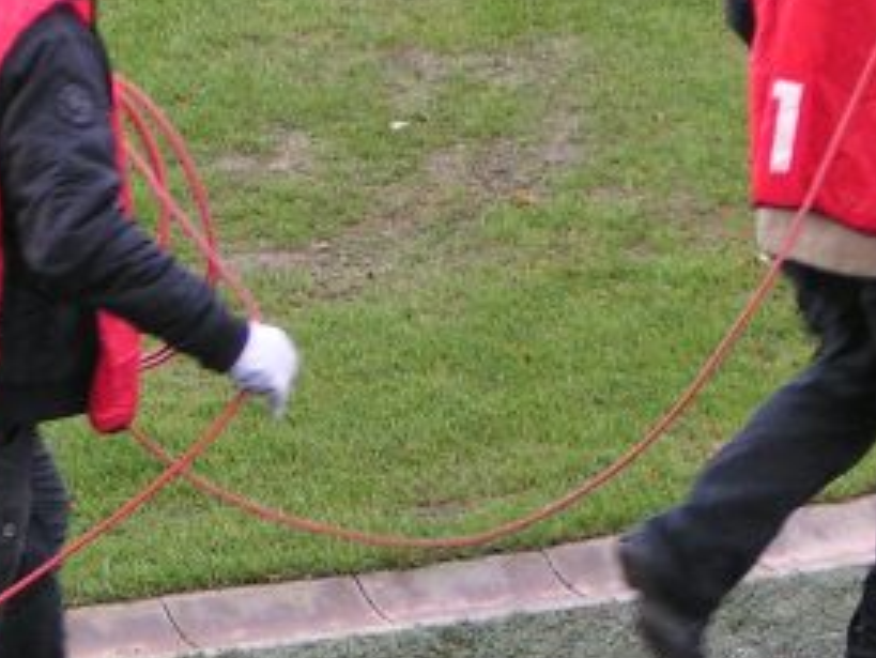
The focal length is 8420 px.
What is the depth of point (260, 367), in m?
12.098
